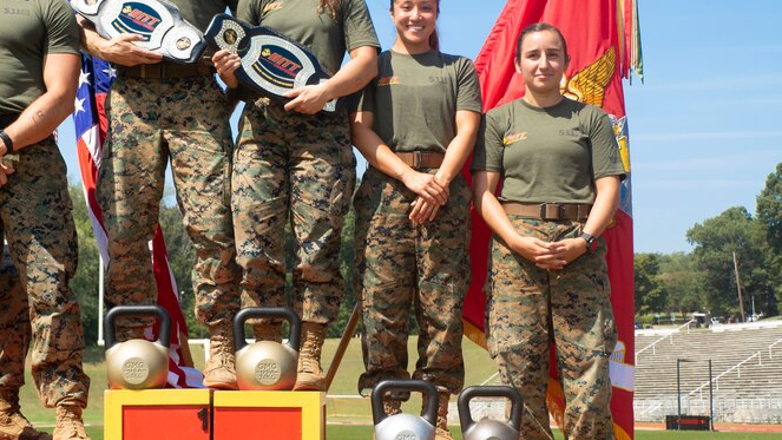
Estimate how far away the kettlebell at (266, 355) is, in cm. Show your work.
Endpoints: (266, 307), (266, 390)
True size ≈ 36.9 cm
Size in pixels = 390 - 307 = 83 px
Focal length ≈ 1130 px
Depth = focal length * true size / size in pixels = 1130 * 36.9 / 83 = 502.4 cm
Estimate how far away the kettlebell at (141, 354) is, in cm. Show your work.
Endpoints: (136, 305), (136, 390)
True size ≈ 37.8 cm
Size in pixels = 390 - 305 = 85 px
Depth = focal length * true size / size in pixels = 1130 * 37.8 / 85 = 502.5 cm
